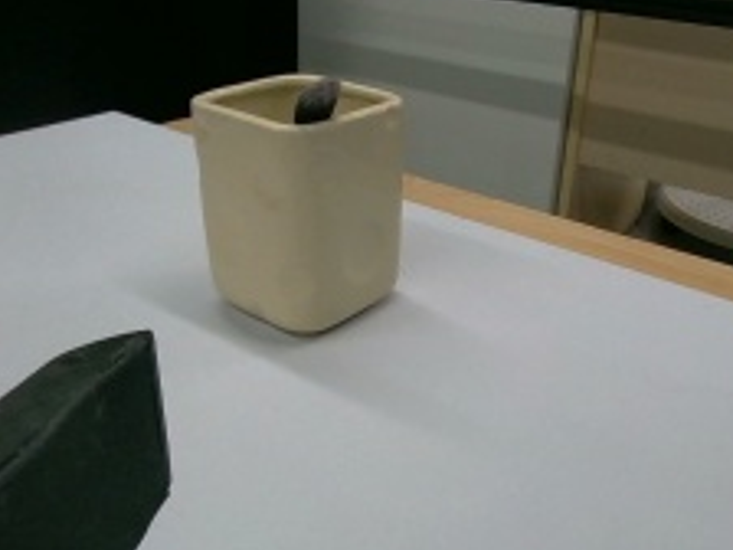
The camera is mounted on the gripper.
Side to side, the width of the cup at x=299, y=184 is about 9.5 centimeters.
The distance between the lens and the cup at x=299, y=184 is 30.4 centimeters.
